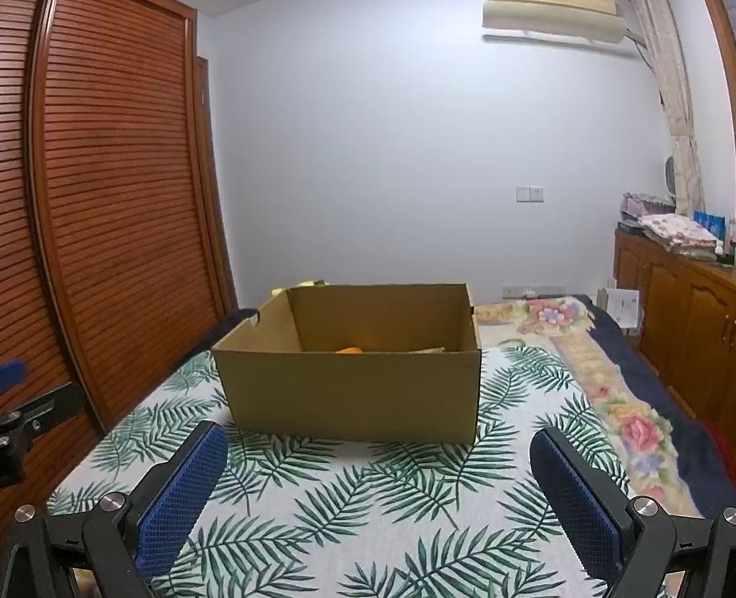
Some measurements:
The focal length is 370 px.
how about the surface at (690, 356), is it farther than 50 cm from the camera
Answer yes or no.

Yes.

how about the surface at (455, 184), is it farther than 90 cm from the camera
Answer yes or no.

Yes.

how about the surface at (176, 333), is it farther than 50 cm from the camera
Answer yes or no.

Yes.

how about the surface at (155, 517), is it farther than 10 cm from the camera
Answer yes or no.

No.

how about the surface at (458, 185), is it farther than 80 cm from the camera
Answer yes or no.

Yes.

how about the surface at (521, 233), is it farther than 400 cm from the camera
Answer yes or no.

No.

